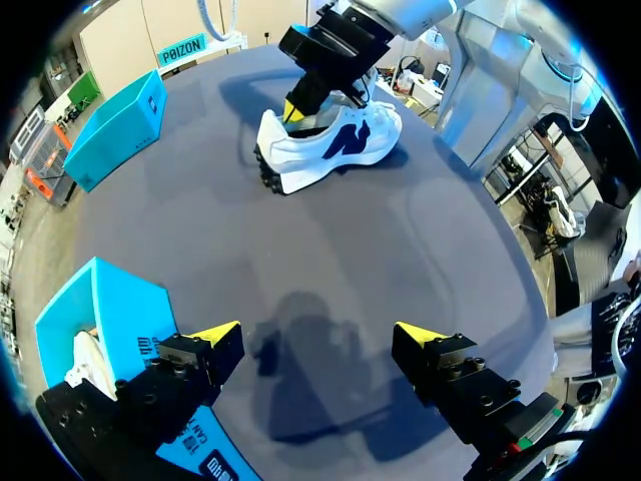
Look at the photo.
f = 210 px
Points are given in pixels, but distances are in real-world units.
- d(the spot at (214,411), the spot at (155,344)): 12 cm
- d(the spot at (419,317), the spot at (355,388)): 13 cm
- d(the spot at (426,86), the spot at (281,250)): 253 cm
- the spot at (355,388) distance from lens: 22 cm
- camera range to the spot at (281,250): 28 cm
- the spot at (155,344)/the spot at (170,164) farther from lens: the spot at (170,164)
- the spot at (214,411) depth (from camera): 19 cm
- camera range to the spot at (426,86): 162 cm
